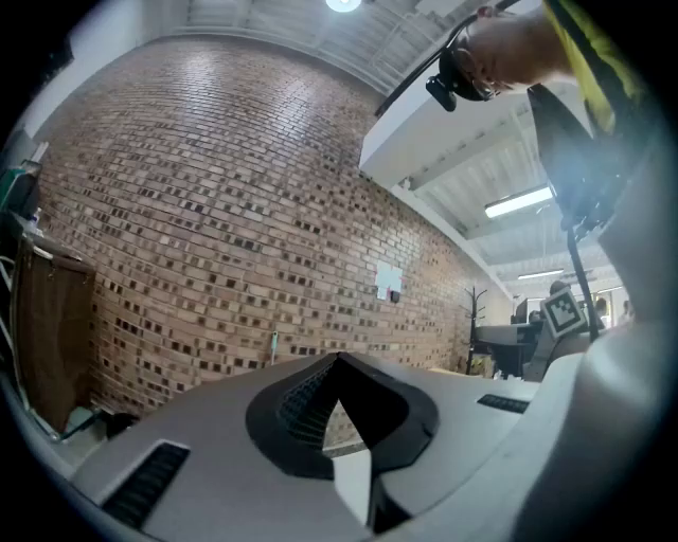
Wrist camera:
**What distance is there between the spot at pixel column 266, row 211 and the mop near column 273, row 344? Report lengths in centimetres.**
82.3 cm

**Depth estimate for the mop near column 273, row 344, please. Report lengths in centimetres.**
83.6 cm

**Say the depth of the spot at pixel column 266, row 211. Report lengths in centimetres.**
94.5 cm

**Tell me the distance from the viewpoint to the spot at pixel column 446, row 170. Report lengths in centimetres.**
129.4 cm

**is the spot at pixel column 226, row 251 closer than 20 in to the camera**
no

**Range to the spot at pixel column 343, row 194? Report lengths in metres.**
1.236 m

